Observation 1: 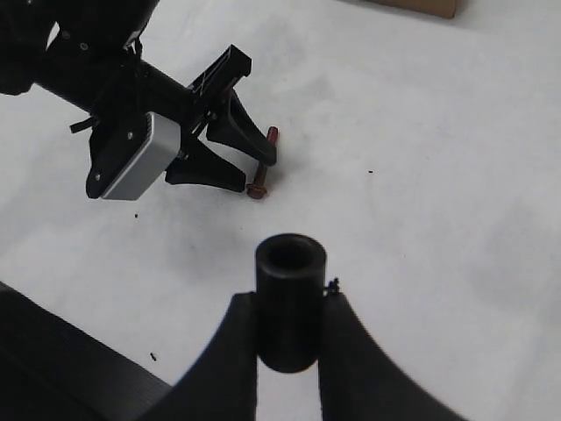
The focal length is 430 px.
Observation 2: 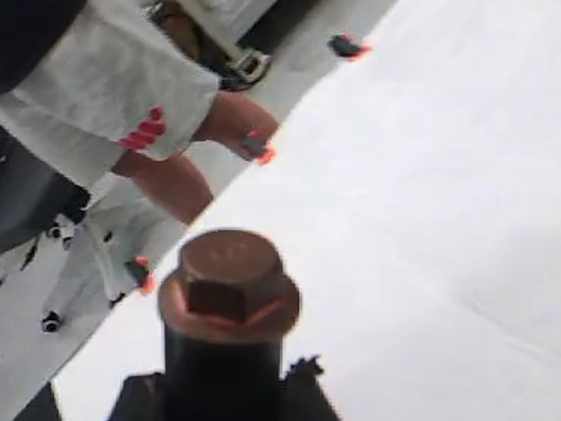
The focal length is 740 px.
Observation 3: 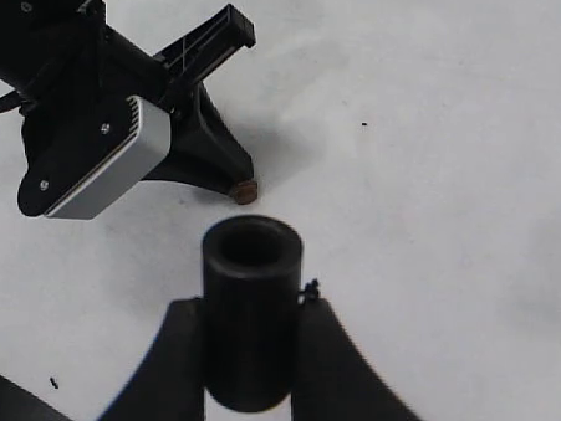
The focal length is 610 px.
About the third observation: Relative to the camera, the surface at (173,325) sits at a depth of 0.105 m.
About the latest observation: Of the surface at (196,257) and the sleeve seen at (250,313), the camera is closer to the sleeve seen at (250,313).
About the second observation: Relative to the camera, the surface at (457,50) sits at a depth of 0.590 m.
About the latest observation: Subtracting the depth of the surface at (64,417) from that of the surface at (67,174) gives -0.126 m.
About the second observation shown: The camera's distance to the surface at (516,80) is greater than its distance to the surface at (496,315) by 0.102 m.
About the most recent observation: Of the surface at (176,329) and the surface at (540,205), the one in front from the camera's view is the surface at (176,329).
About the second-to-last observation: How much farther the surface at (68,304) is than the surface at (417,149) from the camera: 1.899 m.
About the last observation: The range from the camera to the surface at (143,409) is 0.083 m.
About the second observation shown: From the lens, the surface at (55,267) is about 2.706 m away.
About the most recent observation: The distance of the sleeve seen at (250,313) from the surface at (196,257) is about 0.310 m.
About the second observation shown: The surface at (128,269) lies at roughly 0.724 m from the camera.
